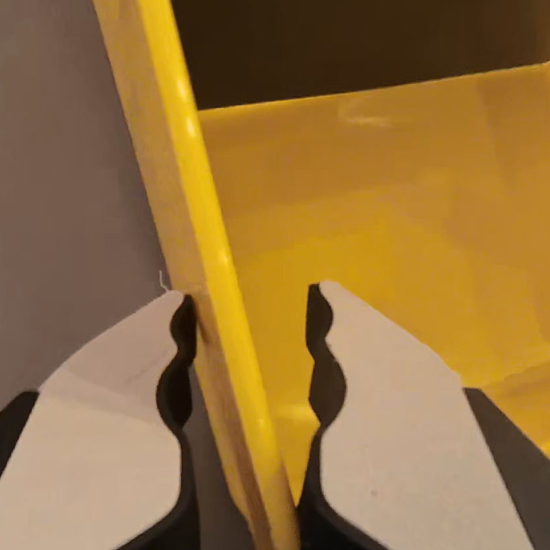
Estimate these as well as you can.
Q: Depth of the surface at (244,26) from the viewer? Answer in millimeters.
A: Roughly 151 millimeters.
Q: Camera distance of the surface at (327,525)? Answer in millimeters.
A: Maybe 66 millimeters.
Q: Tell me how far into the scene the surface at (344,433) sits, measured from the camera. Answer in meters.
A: Roughly 0.081 meters.
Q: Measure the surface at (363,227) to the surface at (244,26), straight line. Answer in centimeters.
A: About 8.2 centimeters.
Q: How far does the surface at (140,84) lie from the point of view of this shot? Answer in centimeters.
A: Roughly 12.3 centimeters from the viewpoint.
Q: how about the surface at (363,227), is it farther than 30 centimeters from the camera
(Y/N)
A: N
